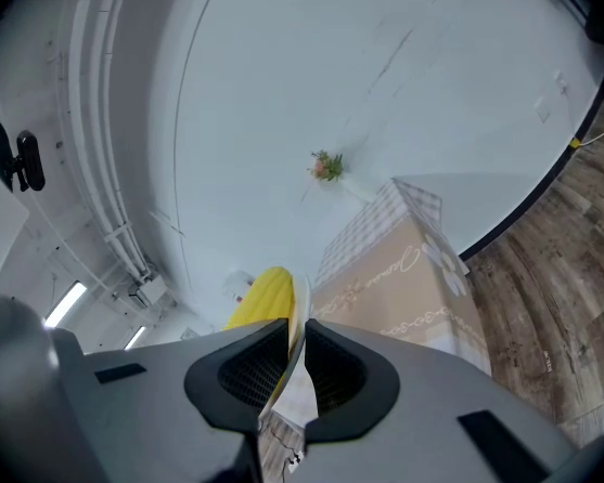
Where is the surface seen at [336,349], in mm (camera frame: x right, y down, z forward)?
(18, 55, 74)

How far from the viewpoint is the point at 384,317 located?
11.81 inches

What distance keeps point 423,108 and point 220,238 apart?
172.7cm

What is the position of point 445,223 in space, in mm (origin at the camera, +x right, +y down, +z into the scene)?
(775, -94, 721)

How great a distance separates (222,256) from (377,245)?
1.636 meters

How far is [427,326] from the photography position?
0.659 feet

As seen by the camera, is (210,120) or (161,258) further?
(161,258)

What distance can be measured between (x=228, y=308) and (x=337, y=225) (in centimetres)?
277.9

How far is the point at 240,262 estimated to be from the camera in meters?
1.645

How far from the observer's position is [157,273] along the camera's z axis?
2.860 metres

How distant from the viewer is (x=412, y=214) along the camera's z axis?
1.365 ft

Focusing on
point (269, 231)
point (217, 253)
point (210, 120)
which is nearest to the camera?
point (210, 120)

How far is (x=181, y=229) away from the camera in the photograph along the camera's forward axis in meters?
1.658

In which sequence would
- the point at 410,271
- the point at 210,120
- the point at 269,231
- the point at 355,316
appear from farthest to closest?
the point at 269,231 > the point at 210,120 > the point at 355,316 > the point at 410,271

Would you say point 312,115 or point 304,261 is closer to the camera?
point 312,115

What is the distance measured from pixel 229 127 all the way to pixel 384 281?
106.1cm

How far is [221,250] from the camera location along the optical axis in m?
1.619

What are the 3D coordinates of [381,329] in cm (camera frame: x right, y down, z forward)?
(15.8, 17.7, 28.7)

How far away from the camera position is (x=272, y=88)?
0.598 m

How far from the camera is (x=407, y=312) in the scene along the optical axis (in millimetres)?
255

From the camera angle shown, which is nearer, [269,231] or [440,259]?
[440,259]

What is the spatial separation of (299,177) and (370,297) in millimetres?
710

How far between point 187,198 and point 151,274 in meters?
2.796
